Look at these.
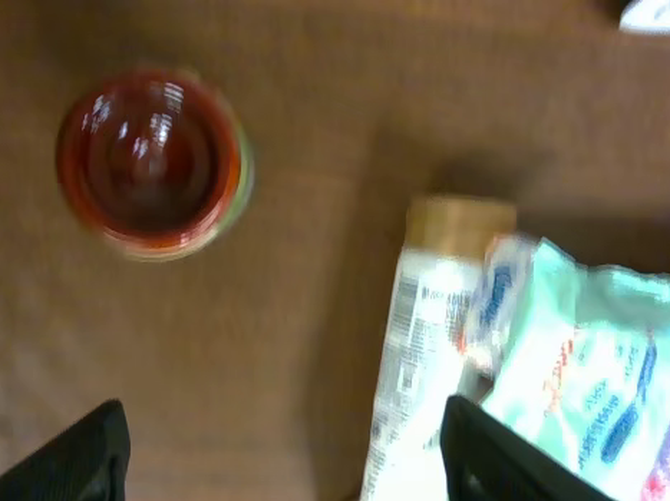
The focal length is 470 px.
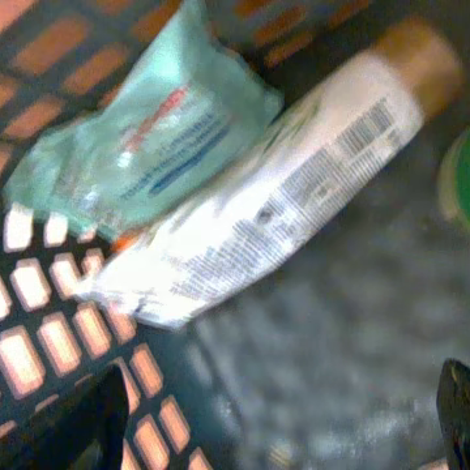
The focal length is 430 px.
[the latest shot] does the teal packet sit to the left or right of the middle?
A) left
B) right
A
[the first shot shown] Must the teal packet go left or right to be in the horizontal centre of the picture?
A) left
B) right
A
